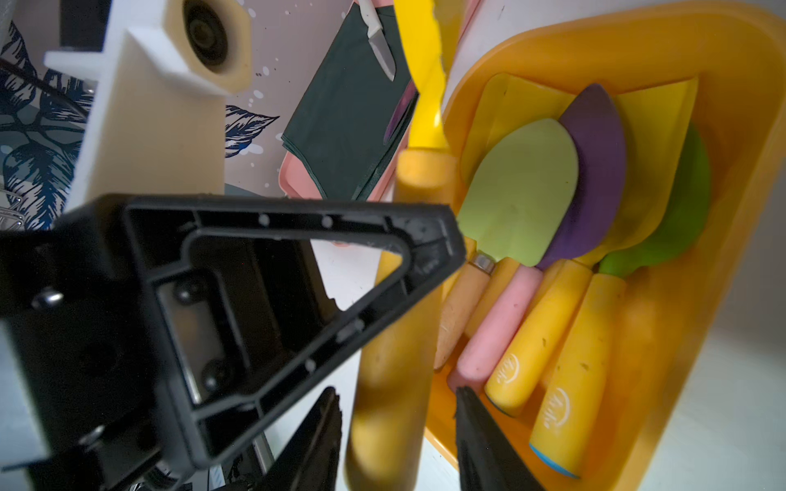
To center the bright green blade at (x=517, y=201) on the tool axis, the gripper moves 8.8 centimetres right and 2.5 centimetres up.
